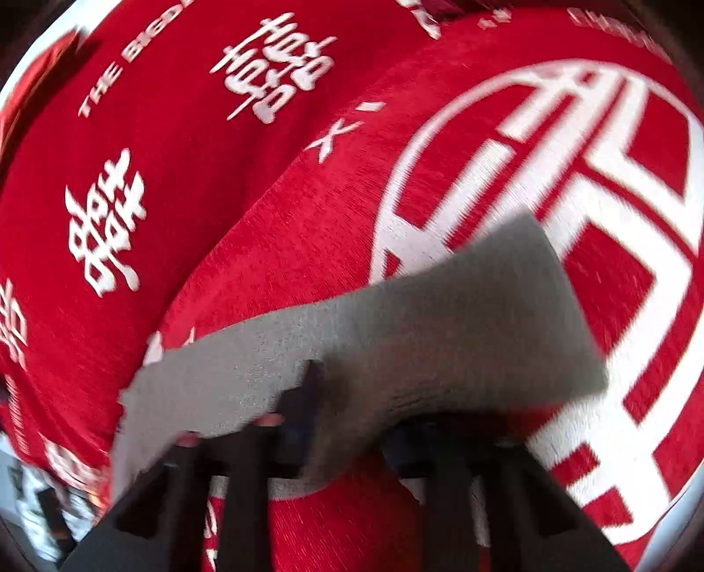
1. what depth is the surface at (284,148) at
The surface at (284,148) sits 12.1 inches from the camera.
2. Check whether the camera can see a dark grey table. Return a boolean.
False
